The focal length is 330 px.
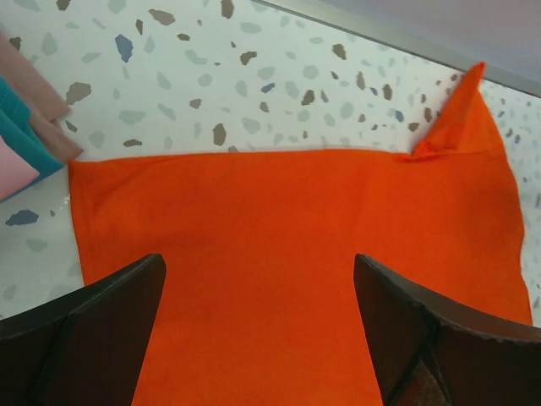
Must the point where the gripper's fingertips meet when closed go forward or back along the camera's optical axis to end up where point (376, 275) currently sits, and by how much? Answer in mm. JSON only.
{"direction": "back", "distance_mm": 33}

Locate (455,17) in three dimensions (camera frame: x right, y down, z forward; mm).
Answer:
(208, -219, 379)

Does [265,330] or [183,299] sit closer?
[183,299]

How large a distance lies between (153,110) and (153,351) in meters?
0.204

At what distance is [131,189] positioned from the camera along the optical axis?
0.270 metres

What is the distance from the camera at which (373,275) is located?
12.0 cm

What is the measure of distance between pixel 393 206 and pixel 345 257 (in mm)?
89

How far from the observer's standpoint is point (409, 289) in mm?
99

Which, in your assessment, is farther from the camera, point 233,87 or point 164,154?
point 233,87

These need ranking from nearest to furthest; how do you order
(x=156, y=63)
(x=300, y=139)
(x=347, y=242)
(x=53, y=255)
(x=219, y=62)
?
(x=53, y=255)
(x=156, y=63)
(x=219, y=62)
(x=300, y=139)
(x=347, y=242)

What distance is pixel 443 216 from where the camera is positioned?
0.430 m

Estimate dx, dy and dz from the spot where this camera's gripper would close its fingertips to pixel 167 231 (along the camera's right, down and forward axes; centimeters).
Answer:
(-8.5, -0.2, 13.4)

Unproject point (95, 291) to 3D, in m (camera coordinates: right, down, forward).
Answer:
(-0.054, 0.026, 0.097)

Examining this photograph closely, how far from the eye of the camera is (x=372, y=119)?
1.246 feet

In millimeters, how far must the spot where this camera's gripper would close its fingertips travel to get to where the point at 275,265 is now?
182

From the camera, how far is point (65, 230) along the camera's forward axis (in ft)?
0.828

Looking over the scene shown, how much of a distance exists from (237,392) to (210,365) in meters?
0.040

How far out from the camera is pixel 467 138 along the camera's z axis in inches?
17.15

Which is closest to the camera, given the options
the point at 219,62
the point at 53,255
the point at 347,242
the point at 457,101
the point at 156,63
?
the point at 53,255

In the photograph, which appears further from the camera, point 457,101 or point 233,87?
point 457,101

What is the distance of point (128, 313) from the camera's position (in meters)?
0.110

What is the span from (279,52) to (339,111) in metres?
0.088

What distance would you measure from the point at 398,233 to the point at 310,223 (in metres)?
0.125

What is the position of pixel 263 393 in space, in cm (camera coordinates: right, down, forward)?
(-1.2, 18.4, 32.1)

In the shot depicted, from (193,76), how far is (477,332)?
0.291m

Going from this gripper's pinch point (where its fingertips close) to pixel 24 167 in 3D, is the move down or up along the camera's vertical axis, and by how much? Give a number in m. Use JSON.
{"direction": "up", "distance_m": 0.043}

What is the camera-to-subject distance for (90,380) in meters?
0.087
